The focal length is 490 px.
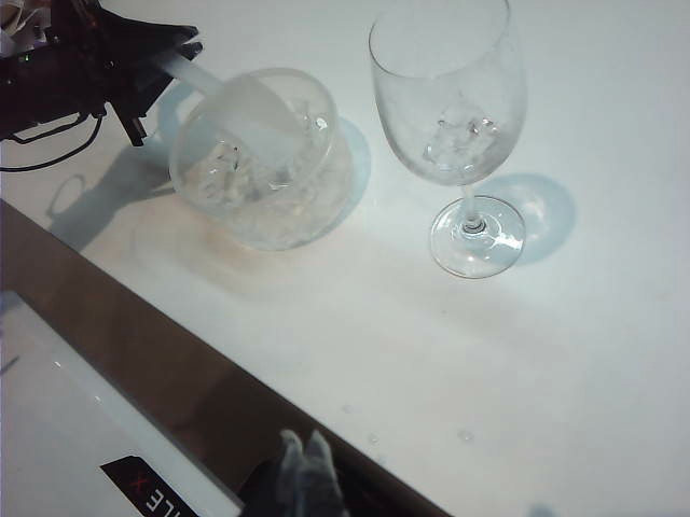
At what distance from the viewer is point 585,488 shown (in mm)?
294

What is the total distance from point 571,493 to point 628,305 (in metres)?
0.13

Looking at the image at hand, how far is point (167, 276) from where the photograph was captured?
1.550 feet

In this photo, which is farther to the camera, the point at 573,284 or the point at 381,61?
the point at 573,284

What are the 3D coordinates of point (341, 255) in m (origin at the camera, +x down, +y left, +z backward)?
(-0.001, 0.009, -0.421)

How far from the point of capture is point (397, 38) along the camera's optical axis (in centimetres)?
24.3

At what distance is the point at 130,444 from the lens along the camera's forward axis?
40.3 cm

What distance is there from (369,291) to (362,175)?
0.387 feet

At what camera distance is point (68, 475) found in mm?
408

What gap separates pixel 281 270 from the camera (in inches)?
17.07

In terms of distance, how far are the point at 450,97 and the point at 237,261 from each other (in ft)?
0.94

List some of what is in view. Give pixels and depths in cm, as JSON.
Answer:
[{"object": "tub", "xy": [260, 162], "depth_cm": 45.6}]

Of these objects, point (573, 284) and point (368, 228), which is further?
point (368, 228)

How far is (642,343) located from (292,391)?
9.69 inches

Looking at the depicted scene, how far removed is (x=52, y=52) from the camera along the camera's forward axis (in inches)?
15.50

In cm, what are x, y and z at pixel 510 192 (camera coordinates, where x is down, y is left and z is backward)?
(-5.2, -12.9, -39.8)

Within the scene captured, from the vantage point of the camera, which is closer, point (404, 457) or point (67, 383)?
point (404, 457)

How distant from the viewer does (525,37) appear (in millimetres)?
466
